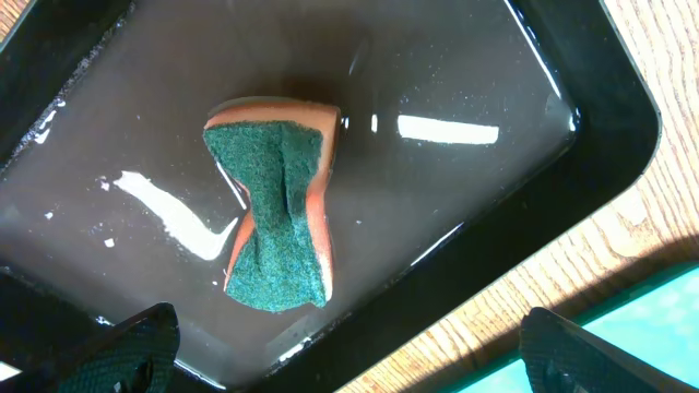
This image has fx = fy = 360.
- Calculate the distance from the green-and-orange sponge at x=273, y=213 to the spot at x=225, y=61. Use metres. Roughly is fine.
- That's roughly 0.07m.
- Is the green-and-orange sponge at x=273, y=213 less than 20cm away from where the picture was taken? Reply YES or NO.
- YES
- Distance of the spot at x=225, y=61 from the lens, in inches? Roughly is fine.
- Approximately 6in.
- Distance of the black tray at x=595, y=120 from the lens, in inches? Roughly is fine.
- Approximately 6in.
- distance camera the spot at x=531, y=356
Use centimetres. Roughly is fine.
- About 9cm.
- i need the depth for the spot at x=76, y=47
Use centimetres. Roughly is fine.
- It's about 13cm away.
